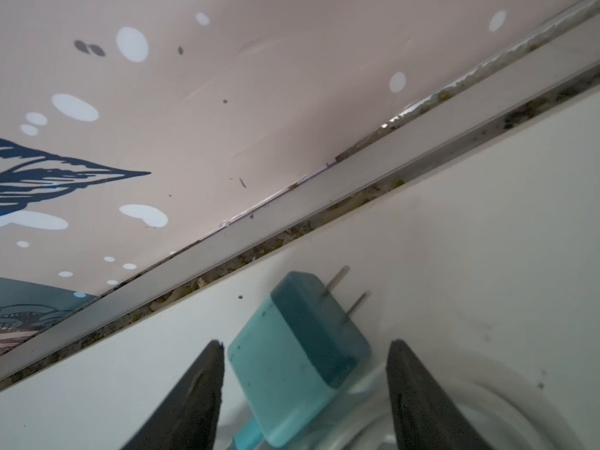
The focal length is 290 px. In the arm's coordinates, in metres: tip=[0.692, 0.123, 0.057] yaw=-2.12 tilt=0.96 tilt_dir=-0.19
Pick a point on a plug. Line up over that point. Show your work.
Plug: at (297, 354)
Spot straight below the gripper: (313, 351)
Error right in the picture ≈ -0.006 m
Error up in the picture ≈ -0.001 m
Picture right, in the arm's axes = (cos(yaw), sin(yaw)) = (cos(-2.12), sin(-2.12)) = (-0.522, -0.853)
Picture up, in the arm's axes = (-sin(yaw), cos(yaw)) = (0.853, -0.522)
Move = error right × picture right + error up × picture up = -0.006 × (-0.522, -0.853) + (-0.001) × (0.853, -0.522) = (0.002, 0.006) m
Target = tip + move = (0.692, 0.123) + (0.002, 0.006) = (0.694, 0.129) m
Distance to move = √(0.002² + 0.006²) = 0.006 m
Lined up already (within 0.02 m)? 0.006 < 0.02, so yes
